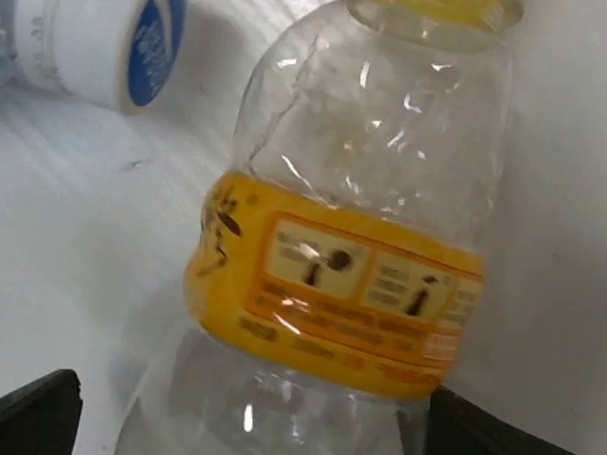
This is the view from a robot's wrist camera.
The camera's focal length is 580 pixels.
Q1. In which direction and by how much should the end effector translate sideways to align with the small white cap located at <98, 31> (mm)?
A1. Left 21 millimetres

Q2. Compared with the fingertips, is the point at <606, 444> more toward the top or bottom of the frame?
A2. Bottom

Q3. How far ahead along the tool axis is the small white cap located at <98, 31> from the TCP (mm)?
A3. 15 millimetres

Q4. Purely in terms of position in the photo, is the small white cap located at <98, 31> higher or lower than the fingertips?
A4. Higher

